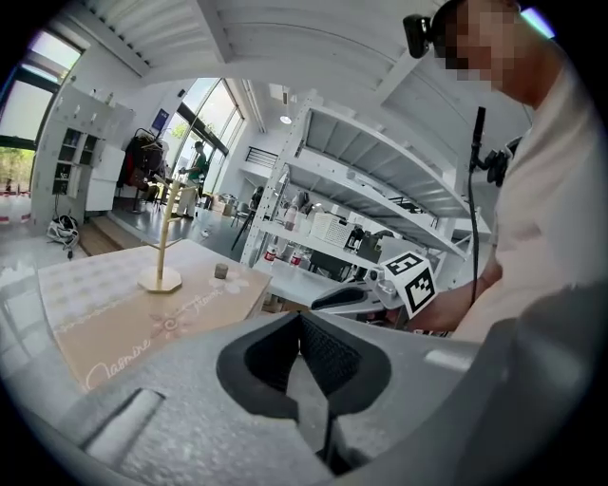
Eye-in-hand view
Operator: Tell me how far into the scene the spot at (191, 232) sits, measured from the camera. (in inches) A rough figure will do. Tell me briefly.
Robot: Somewhere near 87 in.
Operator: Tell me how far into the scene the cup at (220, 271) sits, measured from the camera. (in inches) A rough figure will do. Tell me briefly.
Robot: Somewhere near 22 in.
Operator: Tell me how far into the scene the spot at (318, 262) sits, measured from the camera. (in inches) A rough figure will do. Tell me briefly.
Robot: Somewhere near 65 in.
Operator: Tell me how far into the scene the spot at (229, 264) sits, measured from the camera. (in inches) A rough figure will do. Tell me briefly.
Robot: Somewhere near 28 in.
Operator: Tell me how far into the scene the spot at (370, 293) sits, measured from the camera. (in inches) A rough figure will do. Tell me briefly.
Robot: Somewhere near 9 in.
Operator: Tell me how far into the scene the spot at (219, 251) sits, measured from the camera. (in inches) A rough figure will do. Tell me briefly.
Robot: Somewhere near 80 in.
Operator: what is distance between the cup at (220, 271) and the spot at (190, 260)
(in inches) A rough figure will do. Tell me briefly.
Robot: Straight line: 7 in.
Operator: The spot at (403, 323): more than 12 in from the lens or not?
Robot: No.
